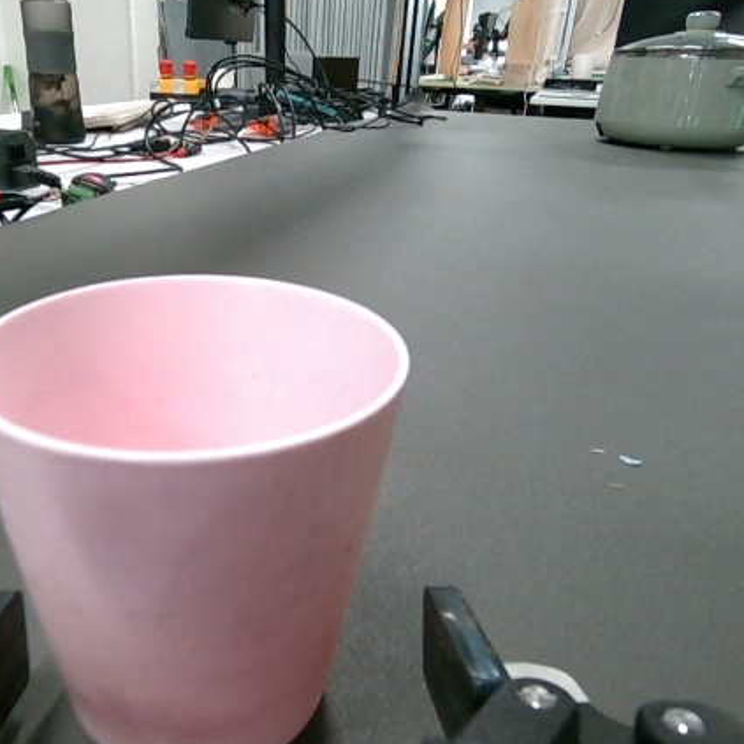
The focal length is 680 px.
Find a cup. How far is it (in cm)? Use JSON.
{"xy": [182, 431], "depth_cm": 15.6}
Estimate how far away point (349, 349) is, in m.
0.137
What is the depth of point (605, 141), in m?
1.144
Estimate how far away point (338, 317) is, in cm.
13.9
